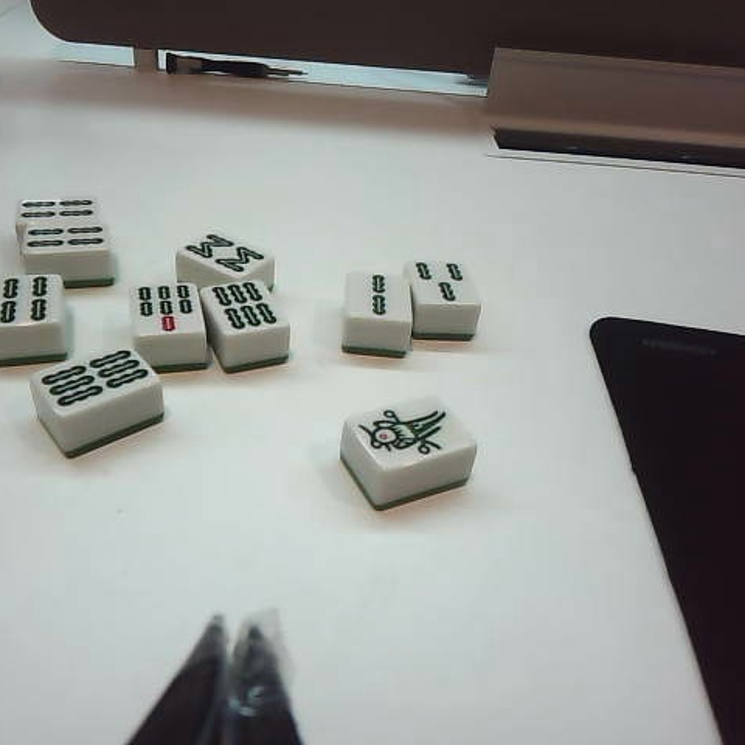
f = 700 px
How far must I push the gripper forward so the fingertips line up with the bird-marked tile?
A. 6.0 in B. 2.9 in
A

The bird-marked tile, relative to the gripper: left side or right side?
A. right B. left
A

